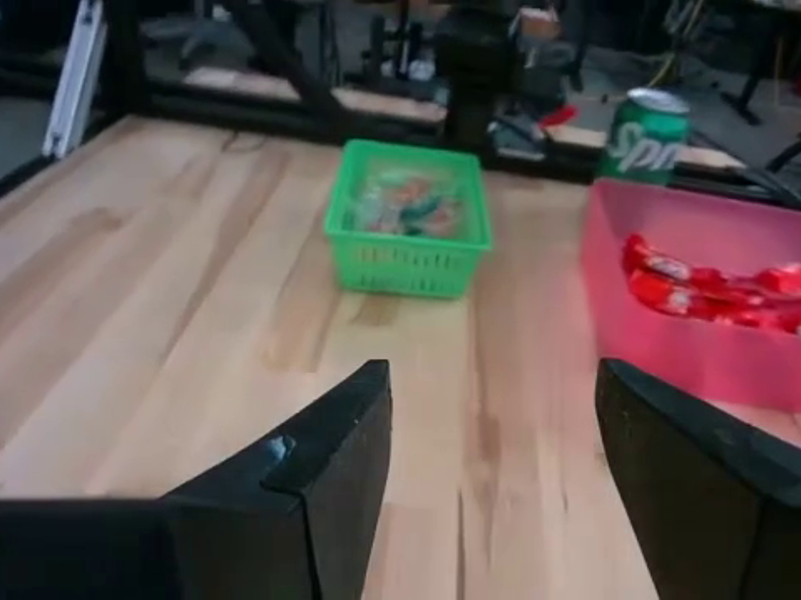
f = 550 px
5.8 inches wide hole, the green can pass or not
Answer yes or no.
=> Yes
